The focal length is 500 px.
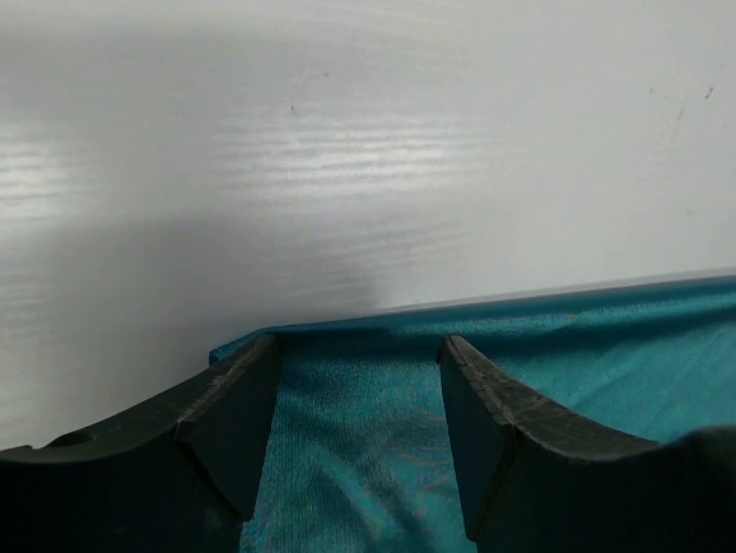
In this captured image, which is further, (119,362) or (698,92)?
(698,92)

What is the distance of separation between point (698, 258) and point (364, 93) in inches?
7.17

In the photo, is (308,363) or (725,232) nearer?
(308,363)

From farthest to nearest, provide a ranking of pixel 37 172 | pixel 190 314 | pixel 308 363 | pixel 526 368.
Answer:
1. pixel 526 368
2. pixel 308 363
3. pixel 190 314
4. pixel 37 172

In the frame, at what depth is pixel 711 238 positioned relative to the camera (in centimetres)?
22.9

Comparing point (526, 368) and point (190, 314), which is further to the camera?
point (526, 368)

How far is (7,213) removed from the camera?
0.379ft

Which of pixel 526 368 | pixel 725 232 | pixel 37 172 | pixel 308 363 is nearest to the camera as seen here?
pixel 37 172

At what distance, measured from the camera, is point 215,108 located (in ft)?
0.424

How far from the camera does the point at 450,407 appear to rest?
0.132m

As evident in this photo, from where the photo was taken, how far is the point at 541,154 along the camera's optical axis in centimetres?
17.7

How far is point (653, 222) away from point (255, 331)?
172mm

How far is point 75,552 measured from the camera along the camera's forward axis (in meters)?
0.056

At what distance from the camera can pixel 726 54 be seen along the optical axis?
205mm

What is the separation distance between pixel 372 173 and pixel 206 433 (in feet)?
0.299

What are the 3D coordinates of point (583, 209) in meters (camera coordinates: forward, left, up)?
(0.192, -0.084, 0.026)

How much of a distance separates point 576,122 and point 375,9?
0.086 meters

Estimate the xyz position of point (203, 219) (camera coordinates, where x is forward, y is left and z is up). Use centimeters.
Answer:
(13.4, 4.4, 1.5)

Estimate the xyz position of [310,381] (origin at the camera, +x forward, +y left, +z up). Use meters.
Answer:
(0.162, 0.019, -0.034)

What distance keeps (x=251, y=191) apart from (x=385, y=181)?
0.041m

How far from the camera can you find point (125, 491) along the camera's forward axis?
0.061m

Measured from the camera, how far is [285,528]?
0.547 ft

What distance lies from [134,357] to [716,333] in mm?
262
